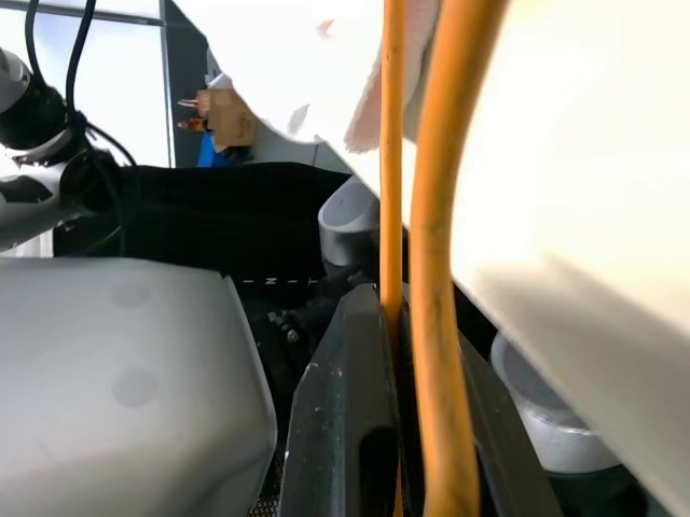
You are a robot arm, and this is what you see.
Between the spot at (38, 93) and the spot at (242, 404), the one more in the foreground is the spot at (242, 404).
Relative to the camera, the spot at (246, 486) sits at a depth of 23.8 centimetres.
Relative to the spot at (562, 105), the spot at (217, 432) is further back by 11.6 centimetres.
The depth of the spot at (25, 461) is 18.2 centimetres.
